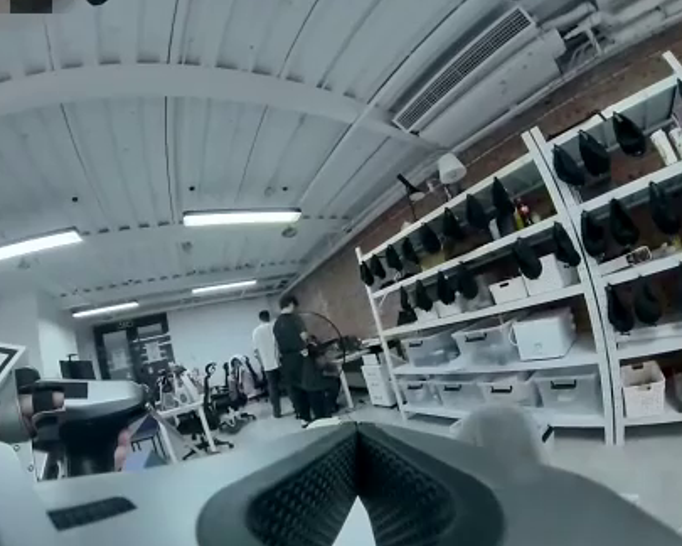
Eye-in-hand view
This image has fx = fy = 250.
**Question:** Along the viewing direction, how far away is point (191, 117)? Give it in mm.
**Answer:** 1781

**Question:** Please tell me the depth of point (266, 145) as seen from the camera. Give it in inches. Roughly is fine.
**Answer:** 94

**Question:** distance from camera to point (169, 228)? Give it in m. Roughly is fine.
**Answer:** 3.16

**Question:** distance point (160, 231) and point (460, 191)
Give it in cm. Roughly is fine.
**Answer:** 368

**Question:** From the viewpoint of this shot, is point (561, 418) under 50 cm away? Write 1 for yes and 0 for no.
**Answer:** 0

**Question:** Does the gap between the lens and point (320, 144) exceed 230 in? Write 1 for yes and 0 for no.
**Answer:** 0

